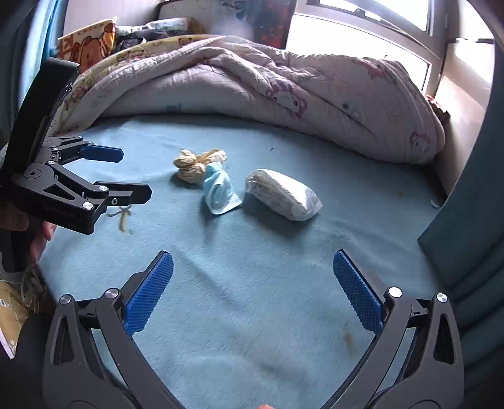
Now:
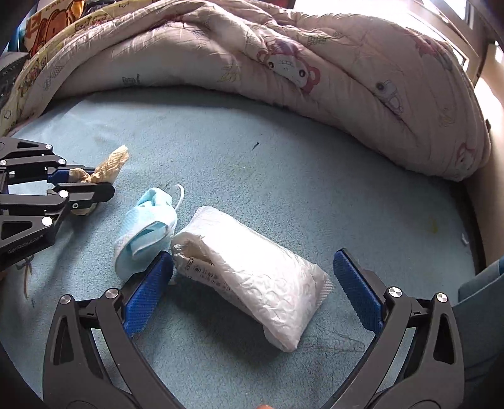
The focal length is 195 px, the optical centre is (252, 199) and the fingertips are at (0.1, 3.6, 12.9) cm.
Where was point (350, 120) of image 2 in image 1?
[329, 131]
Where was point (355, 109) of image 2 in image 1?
[331, 123]
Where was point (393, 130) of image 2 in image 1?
[357, 133]
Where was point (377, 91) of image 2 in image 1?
[343, 109]
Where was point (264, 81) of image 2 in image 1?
[271, 109]
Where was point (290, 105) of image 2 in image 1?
[289, 125]
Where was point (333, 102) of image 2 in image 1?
[316, 120]
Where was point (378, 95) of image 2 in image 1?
[345, 112]
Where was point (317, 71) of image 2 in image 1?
[305, 101]
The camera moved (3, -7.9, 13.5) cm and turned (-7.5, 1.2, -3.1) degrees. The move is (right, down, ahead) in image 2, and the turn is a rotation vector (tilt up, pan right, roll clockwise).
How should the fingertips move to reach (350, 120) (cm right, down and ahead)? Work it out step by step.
Match in image 1: (329, 131)
Lens distortion: too large to triangulate
Estimated depth ~ 24.4 cm
Right of the camera ~ 14.4 cm
Down from the camera ~ -11.6 cm
Offset = (right, down, depth) - fingertips = (14.4, -11.6, 24.4) - (0.1, 3.6, 12.9) = (14.3, -15.2, 11.5) cm
If I closed now, would that point be between the fingertips? no
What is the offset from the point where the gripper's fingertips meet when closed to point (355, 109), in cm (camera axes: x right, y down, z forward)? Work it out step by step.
Match in image 1: (331, 123)
Lens distortion: too large to triangulate
Estimated depth ~ 22.5 cm
Right of the camera ~ 14.5 cm
Down from the camera ~ -12.7 cm
Offset = (right, down, depth) - fingertips = (14.5, -12.7, 22.5) - (0.1, 3.6, 12.9) = (14.4, -16.3, 9.6) cm
If I closed now, would that point be between the fingertips? no
